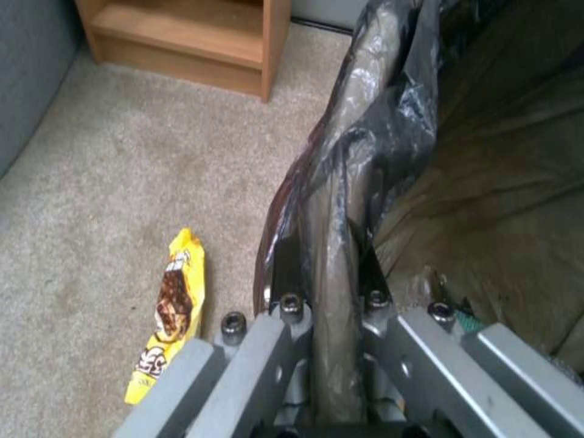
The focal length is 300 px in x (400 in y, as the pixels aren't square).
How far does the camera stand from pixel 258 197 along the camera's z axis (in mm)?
523

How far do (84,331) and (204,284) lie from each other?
0.529ft

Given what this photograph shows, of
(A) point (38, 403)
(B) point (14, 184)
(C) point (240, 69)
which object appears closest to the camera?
(A) point (38, 403)

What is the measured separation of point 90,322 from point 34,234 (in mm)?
152

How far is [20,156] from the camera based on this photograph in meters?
0.499

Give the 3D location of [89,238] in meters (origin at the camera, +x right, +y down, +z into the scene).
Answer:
(-0.306, 0.018, 0.450)

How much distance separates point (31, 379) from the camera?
35.3cm

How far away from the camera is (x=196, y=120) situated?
0.603m

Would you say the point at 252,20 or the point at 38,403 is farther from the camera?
the point at 252,20

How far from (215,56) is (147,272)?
14.27 inches

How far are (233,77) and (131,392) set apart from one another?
49.7 cm

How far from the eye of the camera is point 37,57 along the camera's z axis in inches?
20.42

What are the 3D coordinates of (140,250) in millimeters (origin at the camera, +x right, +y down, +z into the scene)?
(-228, 31, 451)

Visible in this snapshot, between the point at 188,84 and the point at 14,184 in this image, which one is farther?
the point at 188,84

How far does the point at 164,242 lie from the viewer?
463 mm

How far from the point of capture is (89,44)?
24.88 inches

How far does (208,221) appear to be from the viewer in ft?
1.608

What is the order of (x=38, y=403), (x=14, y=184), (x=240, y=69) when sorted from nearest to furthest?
(x=38, y=403) → (x=14, y=184) → (x=240, y=69)

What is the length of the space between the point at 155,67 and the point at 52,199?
0.304 m

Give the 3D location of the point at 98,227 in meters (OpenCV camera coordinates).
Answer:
(-0.300, 0.005, 0.462)

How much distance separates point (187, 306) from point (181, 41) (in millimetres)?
448

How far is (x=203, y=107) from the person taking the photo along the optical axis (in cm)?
62.5
